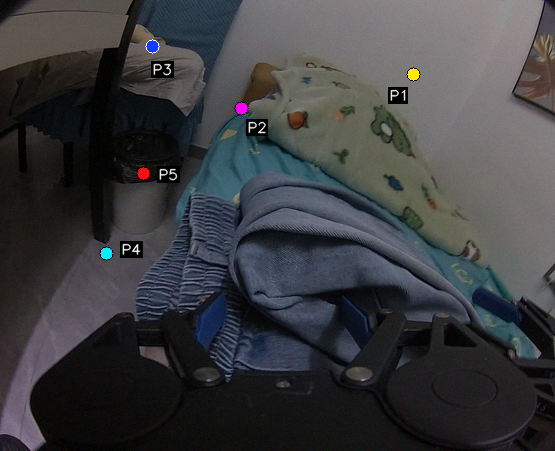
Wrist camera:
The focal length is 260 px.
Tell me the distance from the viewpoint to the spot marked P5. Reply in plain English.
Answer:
57.3 centimetres.
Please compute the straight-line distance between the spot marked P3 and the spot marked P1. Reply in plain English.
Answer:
It's about 112.3 centimetres.
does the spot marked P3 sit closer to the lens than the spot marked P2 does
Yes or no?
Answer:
yes
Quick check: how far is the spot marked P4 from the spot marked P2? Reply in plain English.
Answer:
It comes to 76.9 centimetres.
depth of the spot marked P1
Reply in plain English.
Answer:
The depth is 94.5 centimetres.
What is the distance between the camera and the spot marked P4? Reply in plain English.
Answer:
The depth is 61.3 centimetres.
